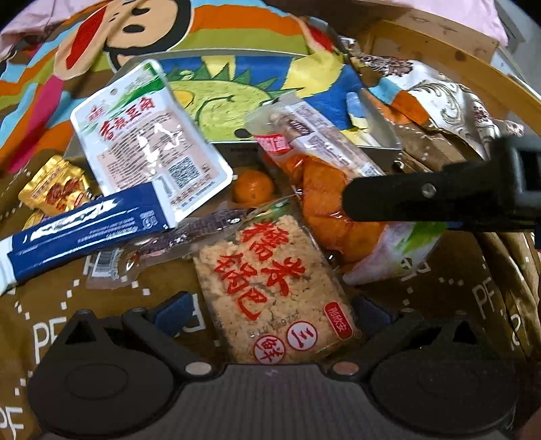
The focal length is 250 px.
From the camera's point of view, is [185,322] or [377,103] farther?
[377,103]

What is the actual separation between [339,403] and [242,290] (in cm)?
9.1

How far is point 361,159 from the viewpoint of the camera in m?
0.172

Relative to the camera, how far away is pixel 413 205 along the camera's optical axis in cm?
7.9

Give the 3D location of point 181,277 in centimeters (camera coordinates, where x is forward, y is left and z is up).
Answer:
(14.6, 5.6, -2.6)

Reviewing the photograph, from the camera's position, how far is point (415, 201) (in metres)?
0.078

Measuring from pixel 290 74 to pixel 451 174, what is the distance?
0.377 m

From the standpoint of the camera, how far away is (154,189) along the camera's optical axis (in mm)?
174

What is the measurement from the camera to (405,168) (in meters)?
0.240

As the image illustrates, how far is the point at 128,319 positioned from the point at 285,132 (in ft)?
0.501

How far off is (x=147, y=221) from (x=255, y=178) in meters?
0.089

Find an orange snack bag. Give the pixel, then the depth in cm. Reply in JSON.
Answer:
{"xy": [335, 217], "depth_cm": 15.2}

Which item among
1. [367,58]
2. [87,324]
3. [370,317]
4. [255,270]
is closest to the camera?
[87,324]

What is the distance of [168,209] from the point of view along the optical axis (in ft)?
0.565

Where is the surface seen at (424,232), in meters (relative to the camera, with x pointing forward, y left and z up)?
(0.138, -0.096, 0.002)

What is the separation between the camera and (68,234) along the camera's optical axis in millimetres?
130

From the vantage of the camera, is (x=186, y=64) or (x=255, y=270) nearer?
(x=255, y=270)

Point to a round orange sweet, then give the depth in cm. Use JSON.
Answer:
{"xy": [254, 186], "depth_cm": 19.4}

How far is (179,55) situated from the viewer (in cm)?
31.1

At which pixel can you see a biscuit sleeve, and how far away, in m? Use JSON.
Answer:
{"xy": [321, 142], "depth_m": 0.171}

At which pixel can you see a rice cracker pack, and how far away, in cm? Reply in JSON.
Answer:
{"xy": [274, 288], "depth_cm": 13.3}

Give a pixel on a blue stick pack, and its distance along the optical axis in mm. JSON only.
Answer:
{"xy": [85, 234], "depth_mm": 137}

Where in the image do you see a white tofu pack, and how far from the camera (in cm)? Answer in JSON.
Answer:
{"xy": [149, 142], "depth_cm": 17.9}
